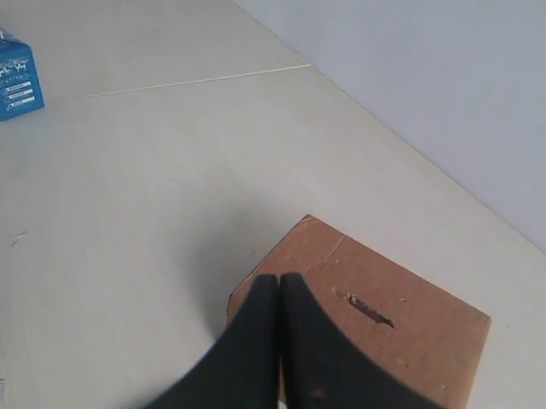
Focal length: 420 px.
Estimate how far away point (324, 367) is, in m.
0.07
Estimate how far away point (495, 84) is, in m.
0.59
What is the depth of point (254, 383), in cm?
6.7
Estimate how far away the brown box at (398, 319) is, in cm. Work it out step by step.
Physical span ≈ 19.7 cm
Opposite edges: (259, 264), (481, 352)
Span in the image = √((481 − 259)² + (352 − 264)²) = 239 px
Distance from the camera = focal length × physical span ÷ span in the image = 420 × 19.7 ÷ 239 = 34.6 cm
